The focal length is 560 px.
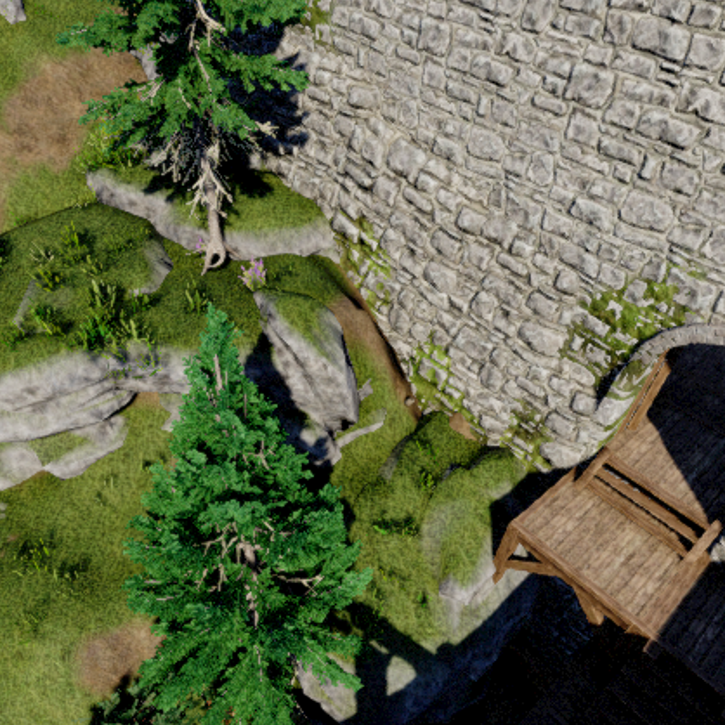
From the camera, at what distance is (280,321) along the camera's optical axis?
11.9 metres

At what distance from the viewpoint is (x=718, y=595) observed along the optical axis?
9.90m

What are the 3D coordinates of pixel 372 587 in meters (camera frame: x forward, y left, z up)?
(11.36, -0.22, -4.86)

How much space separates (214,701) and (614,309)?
998 centimetres

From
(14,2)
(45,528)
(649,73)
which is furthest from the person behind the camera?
(14,2)

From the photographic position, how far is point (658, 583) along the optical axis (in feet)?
32.9

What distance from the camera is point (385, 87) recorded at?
13.0 m

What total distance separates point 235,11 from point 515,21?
16.5ft

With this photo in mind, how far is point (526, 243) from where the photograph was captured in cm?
1154

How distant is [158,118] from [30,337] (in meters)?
5.12

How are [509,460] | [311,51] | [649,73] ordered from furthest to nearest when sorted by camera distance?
[311,51] > [509,460] > [649,73]

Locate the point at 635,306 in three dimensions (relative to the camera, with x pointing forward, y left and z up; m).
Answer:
(10.29, -5.04, 0.97)

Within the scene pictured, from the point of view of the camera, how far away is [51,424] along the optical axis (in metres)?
11.4

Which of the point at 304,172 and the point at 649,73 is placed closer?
the point at 649,73

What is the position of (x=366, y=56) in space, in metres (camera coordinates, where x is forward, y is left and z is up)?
(13.10, -0.13, 6.56)

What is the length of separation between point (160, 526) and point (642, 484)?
9.42 m

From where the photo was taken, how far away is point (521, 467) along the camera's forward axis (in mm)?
13038

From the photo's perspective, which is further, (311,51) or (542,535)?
(311,51)

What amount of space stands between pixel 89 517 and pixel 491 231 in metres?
10.4

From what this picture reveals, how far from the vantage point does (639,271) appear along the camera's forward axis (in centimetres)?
1003

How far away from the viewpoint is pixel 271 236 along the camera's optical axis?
14493mm

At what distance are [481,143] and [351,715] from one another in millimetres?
11962

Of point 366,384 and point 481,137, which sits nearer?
point 481,137
